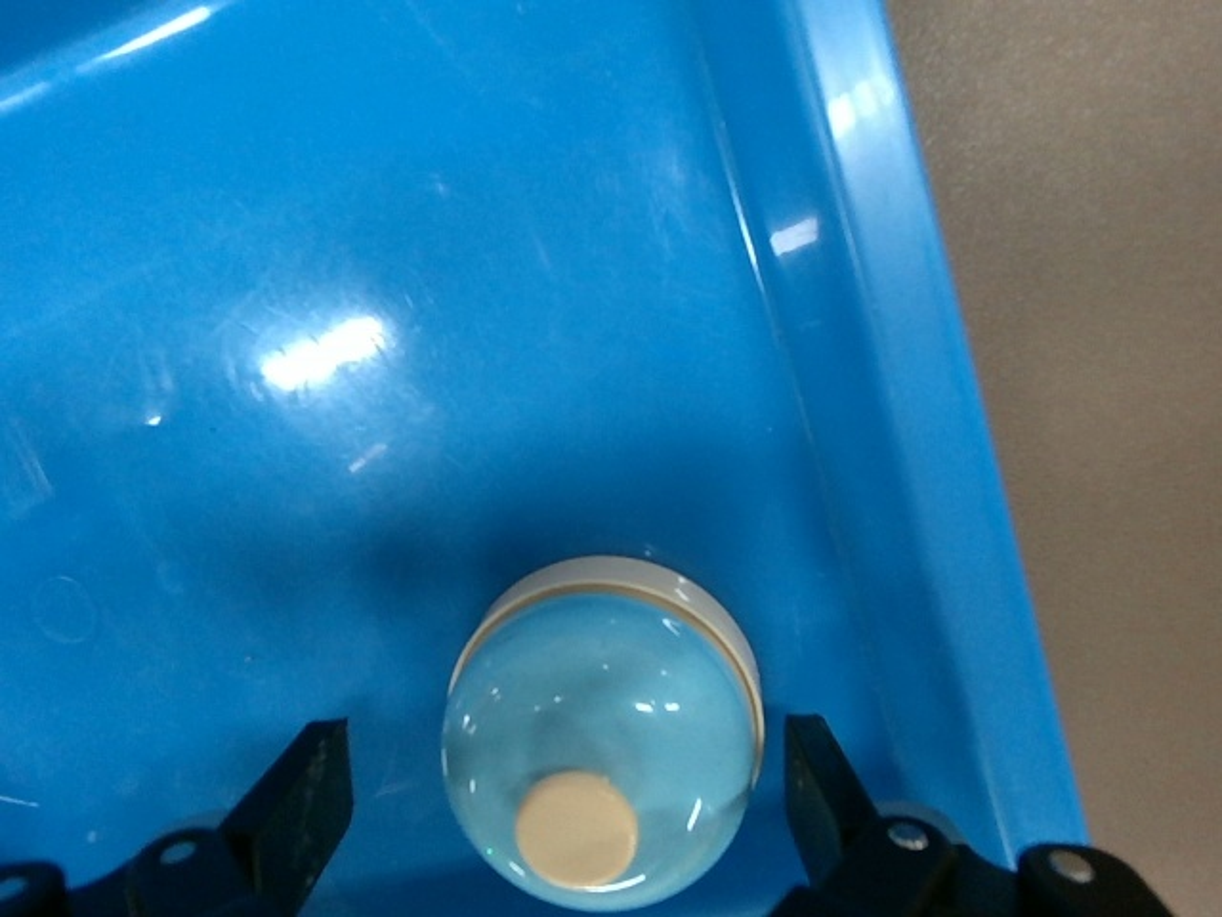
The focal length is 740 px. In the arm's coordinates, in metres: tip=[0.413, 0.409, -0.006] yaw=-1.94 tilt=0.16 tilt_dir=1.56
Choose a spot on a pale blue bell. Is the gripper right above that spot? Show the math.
Pale blue bell: pixel (602, 755)
Spot straight below the gripper: (566, 730)
Offset right in the image ~ 0.014 m
Offset up in the image ~ 0.017 m (as if seen from straight overhead; perspective puts the point's pixel below the landing spot)
Image right, in the arm's axes = (cos(yaw), sin(yaw)) = (cos(-1.94), sin(-1.94)) = (-0.361, -0.933)
Image up, in the arm's axes = (-sin(yaw), cos(yaw)) = (0.933, -0.361)
Move = offset right * image right + offset up * image up = 0.014 * (-0.361, -0.933) + 0.017 * (0.933, -0.361) = (0.011, -0.019) m
Target = tip + move = (0.413, 0.409) + (0.011, -0.019) = (0.424, 0.390) m
Distance to move = sqrt(0.011**2 + (-0.019)**2) = 0.022 m
Lined up (within 0.02 m)? 0.022 >= 0.02, so no
